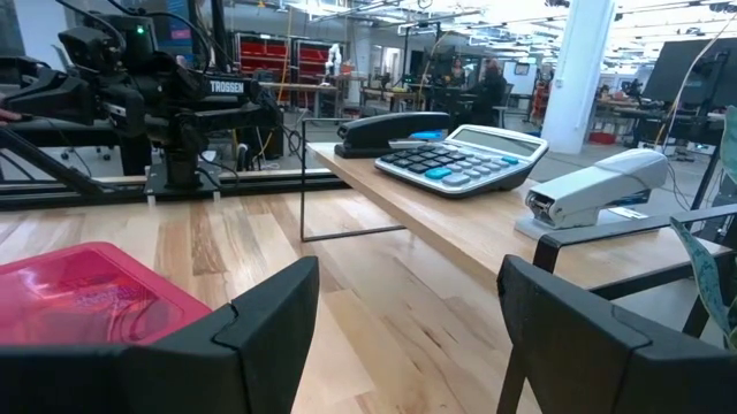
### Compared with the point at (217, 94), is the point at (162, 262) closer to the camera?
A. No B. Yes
B.

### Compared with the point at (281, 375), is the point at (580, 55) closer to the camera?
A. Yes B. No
B.

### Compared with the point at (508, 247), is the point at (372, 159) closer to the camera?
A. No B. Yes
A.

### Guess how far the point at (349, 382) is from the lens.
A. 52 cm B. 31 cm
B.

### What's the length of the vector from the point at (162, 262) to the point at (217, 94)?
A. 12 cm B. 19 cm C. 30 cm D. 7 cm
C.

